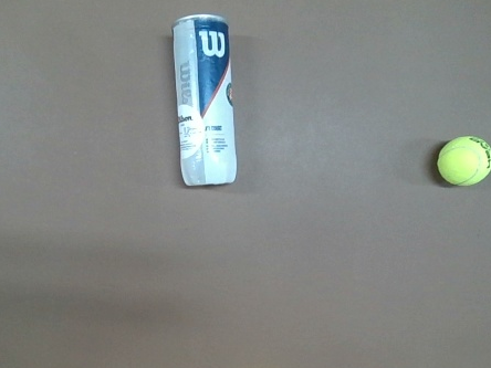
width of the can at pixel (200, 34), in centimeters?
7.1 cm, roughly.
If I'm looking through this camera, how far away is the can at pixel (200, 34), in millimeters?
That's 531 mm.
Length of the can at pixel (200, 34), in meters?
About 0.211 m.
